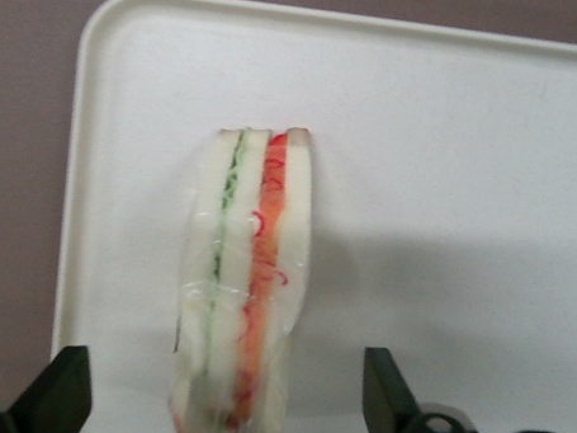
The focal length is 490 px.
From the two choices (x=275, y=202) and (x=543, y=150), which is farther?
(x=543, y=150)

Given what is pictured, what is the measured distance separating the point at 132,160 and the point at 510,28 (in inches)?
7.98

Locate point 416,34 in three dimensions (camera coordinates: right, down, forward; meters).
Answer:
(0.063, -0.090, 0.242)

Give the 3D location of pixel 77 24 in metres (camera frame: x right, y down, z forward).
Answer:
(-0.109, -0.099, 0.246)

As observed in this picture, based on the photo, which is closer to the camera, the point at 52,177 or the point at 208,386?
the point at 208,386

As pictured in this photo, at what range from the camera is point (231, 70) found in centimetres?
24.7

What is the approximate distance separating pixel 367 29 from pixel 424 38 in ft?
0.095

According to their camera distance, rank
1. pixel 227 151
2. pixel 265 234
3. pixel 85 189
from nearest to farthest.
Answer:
pixel 265 234
pixel 227 151
pixel 85 189

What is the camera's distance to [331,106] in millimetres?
250

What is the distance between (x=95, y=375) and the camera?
26.7 centimetres

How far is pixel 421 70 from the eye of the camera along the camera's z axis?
9.76 inches

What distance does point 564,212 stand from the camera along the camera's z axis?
0.847 ft

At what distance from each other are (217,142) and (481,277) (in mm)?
154

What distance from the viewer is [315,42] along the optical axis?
0.245 meters

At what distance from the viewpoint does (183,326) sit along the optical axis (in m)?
0.186

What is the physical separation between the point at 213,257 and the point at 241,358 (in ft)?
0.136

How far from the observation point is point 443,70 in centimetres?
24.8

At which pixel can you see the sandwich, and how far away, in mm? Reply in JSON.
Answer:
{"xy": [245, 283], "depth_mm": 190}
